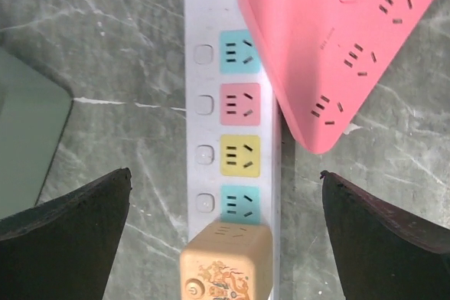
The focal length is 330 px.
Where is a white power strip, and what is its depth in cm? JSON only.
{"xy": [231, 104], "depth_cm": 27.1}
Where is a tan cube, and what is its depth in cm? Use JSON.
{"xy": [226, 255], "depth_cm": 21.9}
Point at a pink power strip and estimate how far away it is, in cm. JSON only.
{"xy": [333, 18], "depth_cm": 21.9}
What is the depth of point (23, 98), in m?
0.28
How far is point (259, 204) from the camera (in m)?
0.27
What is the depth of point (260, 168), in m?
0.27
